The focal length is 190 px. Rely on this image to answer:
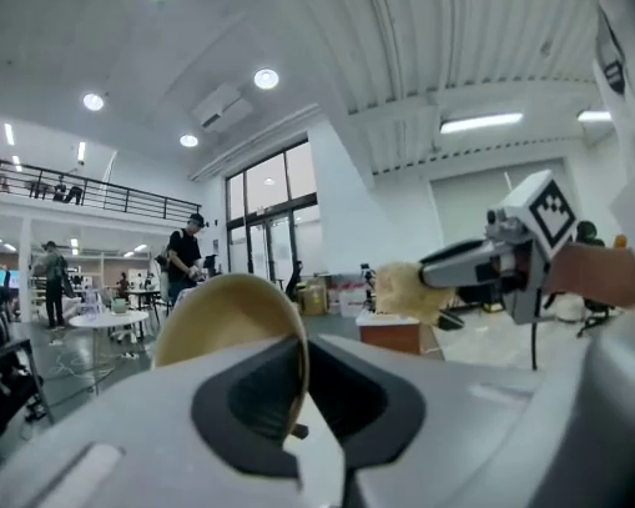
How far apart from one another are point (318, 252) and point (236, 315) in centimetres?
457.3

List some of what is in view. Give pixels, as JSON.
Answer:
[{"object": "bowl", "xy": [221, 312]}]

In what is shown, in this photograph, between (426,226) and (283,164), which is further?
(283,164)

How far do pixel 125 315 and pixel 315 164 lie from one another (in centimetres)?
460.0

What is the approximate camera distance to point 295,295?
3.720 metres

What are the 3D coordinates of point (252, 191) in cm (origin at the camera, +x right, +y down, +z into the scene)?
(-209.5, -204.3, 569.6)

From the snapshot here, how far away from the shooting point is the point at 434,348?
1968 millimetres

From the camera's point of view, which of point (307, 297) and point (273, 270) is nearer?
point (307, 297)

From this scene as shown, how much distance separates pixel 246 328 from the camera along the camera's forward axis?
12.6 cm

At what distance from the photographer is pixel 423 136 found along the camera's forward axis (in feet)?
8.471

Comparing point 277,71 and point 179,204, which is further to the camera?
point 179,204

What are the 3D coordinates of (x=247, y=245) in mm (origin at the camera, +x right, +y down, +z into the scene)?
(-2188, -265, 5647)

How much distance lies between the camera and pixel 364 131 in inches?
95.50

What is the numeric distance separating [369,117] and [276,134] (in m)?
3.825

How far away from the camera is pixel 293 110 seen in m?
4.403

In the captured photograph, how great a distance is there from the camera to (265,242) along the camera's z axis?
5386mm

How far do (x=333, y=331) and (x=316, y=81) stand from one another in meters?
2.984

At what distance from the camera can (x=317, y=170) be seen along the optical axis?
4365 mm
